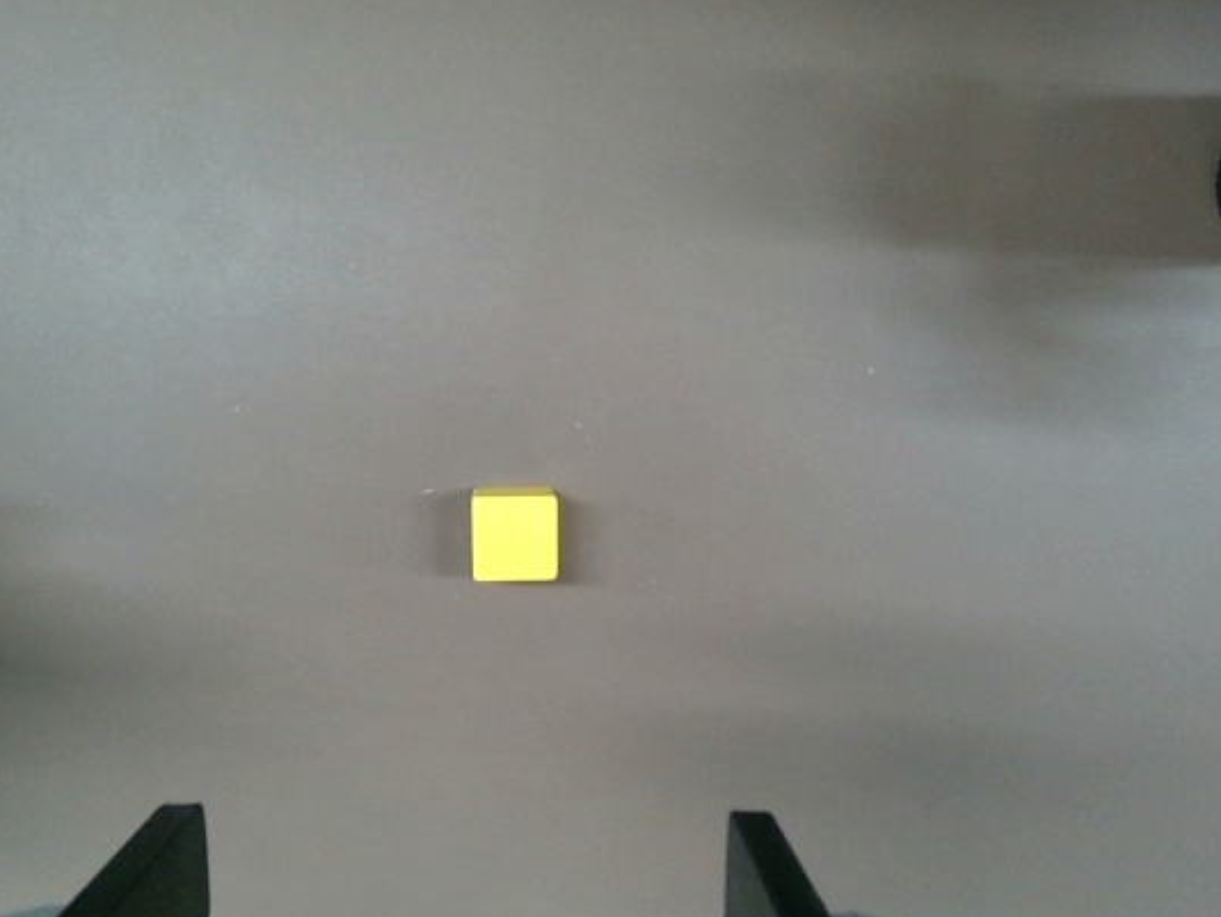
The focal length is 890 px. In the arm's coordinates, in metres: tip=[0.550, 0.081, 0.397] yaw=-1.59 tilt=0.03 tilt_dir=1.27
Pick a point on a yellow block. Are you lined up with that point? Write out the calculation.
Yellow block: pixel (515, 520)
Going straight down, the gripper lands at: (527, 549)
Gap right in the picture ≈ -0.007 m
Gap up in the picture ≈ 0.017 m
Picture right, in the arm's axes = (cos(yaw), sin(yaw)) = (cos(-1.59), sin(-1.59)) = (-0.019, -1.000)
Picture up, in the arm's axes = (-sin(yaw), cos(yaw)) = (1.000, -0.019)
Move = gap right × picture right + gap up × picture up = -0.007 × (-0.019, -1.000) + 0.017 × (1.000, -0.019) = (0.017, 0.007) m
Target = tip + move = (0.550, 0.081) + (0.017, 0.007) = (0.567, 0.088) m
Length of the move = √(0.017² + 0.007²) = 0.018 m
Lined up (within 0.02 m)? 0.018 < 0.02, so yes
